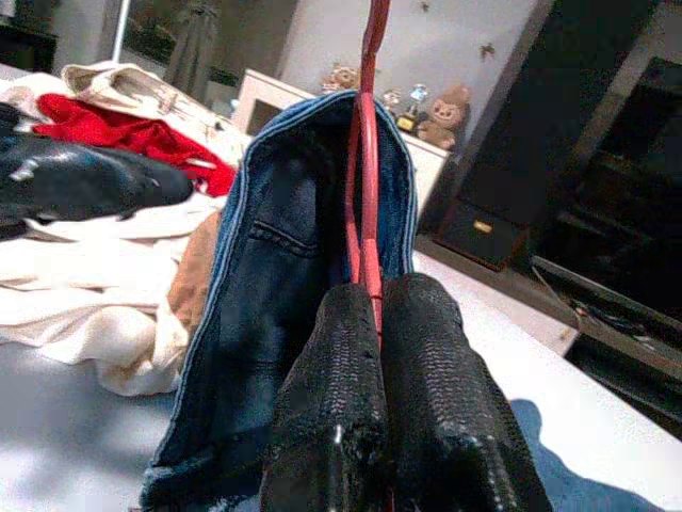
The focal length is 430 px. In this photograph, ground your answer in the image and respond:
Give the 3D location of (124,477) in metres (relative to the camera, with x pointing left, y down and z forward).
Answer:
(0.119, 0.125, 0.234)

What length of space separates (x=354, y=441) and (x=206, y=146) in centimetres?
82.5

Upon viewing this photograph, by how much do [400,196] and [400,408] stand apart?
0.284 ft

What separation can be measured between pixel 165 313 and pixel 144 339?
0.030m

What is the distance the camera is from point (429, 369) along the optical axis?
0.063 m

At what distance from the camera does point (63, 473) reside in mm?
226

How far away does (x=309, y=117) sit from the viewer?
0.153m

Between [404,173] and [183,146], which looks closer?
[404,173]

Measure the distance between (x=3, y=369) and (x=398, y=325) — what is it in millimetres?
295

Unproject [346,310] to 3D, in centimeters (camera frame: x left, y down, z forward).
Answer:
(-0.1, 1.1, 7.8)

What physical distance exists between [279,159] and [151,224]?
0.300 metres

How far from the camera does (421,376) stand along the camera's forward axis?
6.3cm

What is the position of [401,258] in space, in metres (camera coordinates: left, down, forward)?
(-0.019, 0.003, 0.136)

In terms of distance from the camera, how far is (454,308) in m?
0.080

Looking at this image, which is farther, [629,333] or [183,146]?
[629,333]

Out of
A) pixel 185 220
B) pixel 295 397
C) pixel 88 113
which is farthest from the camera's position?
pixel 88 113

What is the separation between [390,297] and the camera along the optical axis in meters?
0.088

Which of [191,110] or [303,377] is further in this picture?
[191,110]

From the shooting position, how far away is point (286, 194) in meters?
0.186

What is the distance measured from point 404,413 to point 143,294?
0.334 meters

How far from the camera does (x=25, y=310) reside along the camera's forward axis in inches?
11.92

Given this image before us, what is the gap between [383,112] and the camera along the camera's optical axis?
0.131 m

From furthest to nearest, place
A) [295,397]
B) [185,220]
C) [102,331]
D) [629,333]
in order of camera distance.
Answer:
[629,333], [185,220], [102,331], [295,397]
